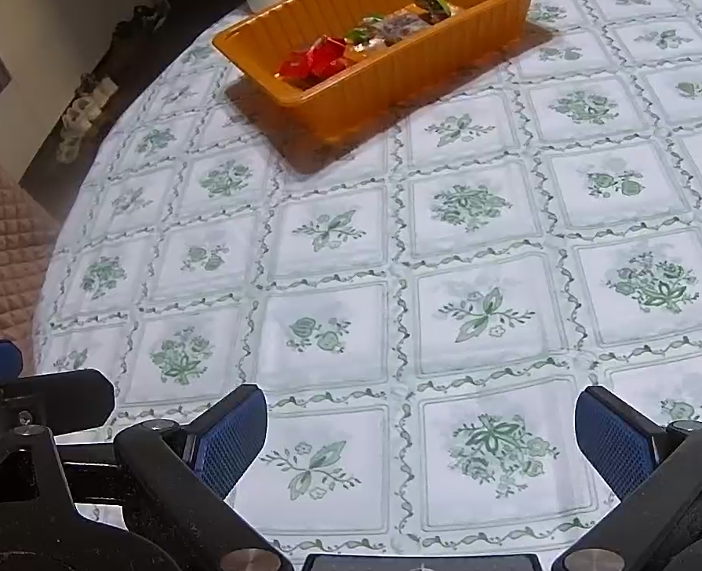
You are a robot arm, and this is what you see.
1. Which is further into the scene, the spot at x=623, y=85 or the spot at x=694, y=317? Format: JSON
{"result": "spot at x=623, y=85"}
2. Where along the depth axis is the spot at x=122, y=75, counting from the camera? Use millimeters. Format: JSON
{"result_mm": 2624}
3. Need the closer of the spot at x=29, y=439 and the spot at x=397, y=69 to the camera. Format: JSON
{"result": "spot at x=29, y=439"}
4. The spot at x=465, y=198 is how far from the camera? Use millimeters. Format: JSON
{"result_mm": 399}
